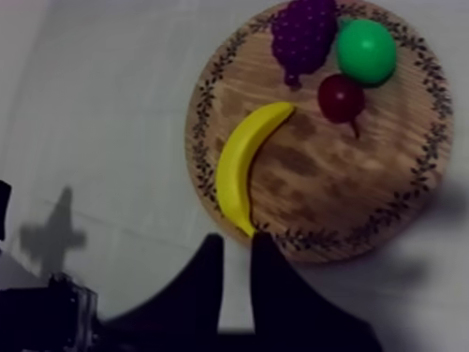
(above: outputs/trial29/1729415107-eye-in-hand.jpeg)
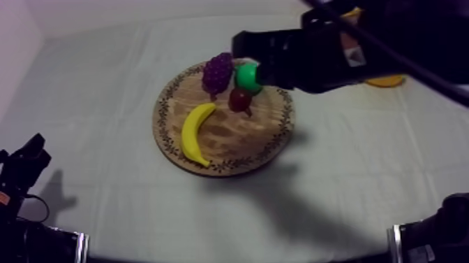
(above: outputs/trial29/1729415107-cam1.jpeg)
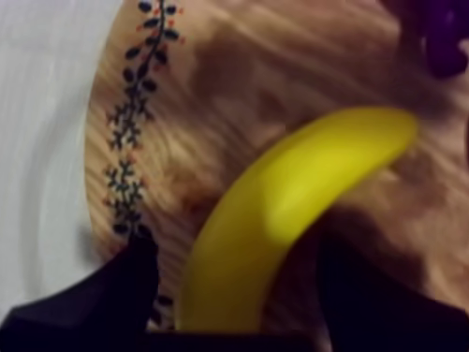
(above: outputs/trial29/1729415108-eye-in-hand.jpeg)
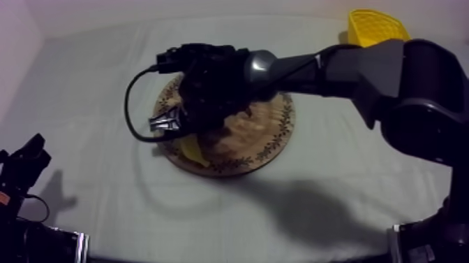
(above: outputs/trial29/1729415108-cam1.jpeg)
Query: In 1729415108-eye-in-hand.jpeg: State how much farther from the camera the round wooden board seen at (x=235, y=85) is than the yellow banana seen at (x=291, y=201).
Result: About 1.4 inches.
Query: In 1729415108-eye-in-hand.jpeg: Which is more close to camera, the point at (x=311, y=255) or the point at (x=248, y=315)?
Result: Pretty sure it's the point at (x=248, y=315).
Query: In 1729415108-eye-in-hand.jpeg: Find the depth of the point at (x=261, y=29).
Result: 5.8 inches, roughly.
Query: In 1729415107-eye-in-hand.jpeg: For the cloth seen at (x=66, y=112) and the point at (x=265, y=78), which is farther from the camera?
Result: The cloth seen at (x=66, y=112) lies farther out.
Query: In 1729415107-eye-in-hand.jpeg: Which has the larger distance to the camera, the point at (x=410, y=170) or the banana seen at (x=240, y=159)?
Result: The banana seen at (x=240, y=159) lies farther out.
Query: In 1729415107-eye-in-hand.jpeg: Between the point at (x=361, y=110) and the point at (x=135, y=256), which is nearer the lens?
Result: The point at (x=361, y=110) is nearer the lens.
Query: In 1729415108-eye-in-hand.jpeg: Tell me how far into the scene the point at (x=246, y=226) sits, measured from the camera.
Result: Roughly 4.7 inches from the viewpoint.
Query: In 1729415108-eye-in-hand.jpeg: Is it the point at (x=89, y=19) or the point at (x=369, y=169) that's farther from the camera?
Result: Probably the point at (x=89, y=19).
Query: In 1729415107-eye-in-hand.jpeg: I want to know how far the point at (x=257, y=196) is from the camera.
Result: About 15.8 inches from the camera.
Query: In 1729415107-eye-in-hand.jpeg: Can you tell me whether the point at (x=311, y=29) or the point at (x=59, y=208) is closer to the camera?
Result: I'd say the point at (x=311, y=29).
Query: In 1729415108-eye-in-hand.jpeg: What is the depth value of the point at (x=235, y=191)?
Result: The point at (x=235, y=191) sits about 4.9 inches away.
